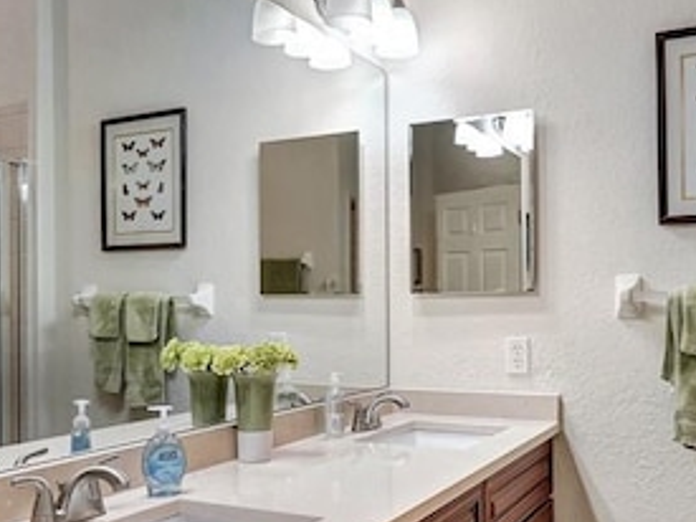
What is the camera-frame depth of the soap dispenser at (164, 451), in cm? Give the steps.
Opposite edges: (163, 404), (163, 497)
Real size across the view: about 17.6 cm
Size in pixels = 497 - 404 = 93 px
Focal length: about 790 px
Depth = focal length * real size / size in pixels = 790 * 17.6 / 93 = 149.5 cm
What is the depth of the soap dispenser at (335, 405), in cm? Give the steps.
Opposite edges: (334, 371), (334, 438)
Real size across the view: about 18.3 cm
Size in pixels = 438 - 371 = 67 px
Depth = focal length * real size / size in pixels = 790 * 18.3 / 67 = 215.8 cm
